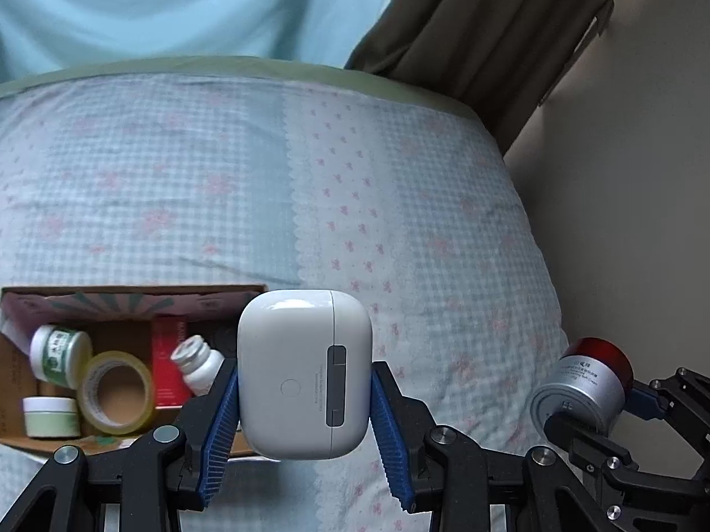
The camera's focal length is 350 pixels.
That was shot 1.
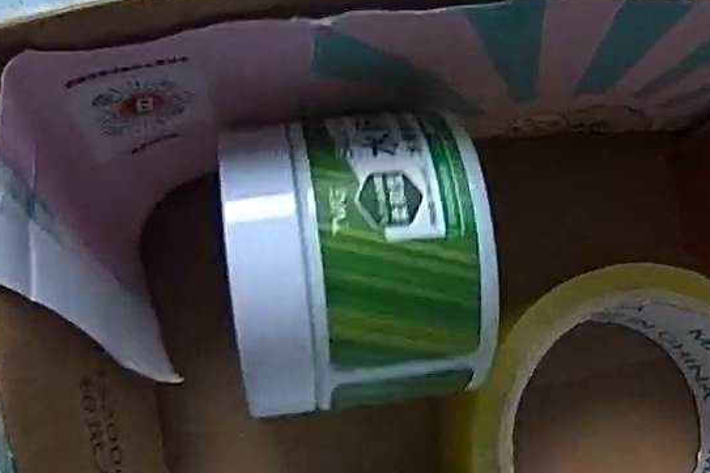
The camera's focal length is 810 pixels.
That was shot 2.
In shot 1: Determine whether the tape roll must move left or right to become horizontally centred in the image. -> right
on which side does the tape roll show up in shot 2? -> right
